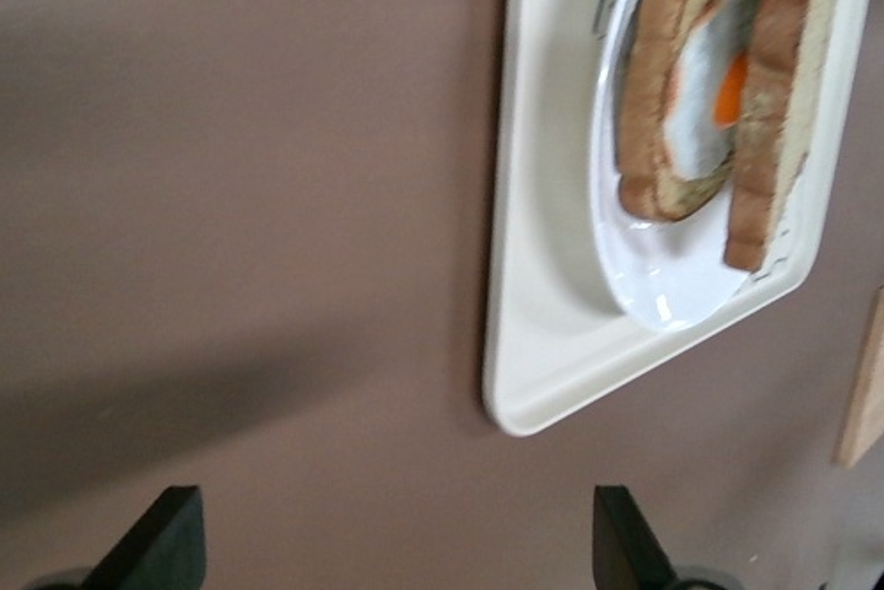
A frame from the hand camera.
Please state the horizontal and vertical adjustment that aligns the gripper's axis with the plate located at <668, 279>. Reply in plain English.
The in-plane displacement from the gripper axis to the plate located at <668, 279> amounts to 13.0 centimeters to the right and 2.5 centimeters up.
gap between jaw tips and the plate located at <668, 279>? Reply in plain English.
The distance separating the plate located at <668, 279> from the fingertips is 24.4 centimeters.
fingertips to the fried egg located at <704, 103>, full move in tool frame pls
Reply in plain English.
Relative to the gripper's fingertips, the fried egg located at <704, 103> is positioned 12.5 centimeters to the right, 11.1 centimeters up and 14.9 centimeters forward.
